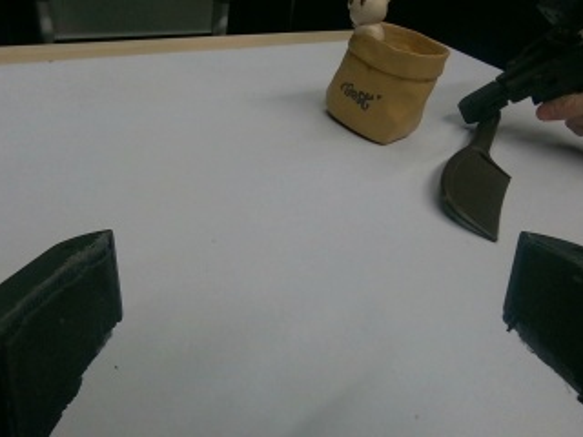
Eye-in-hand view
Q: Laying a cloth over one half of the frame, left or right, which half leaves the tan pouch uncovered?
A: Left.
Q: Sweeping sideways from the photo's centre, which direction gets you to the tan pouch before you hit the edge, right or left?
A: Right.
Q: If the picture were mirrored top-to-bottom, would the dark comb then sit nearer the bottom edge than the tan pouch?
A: No.
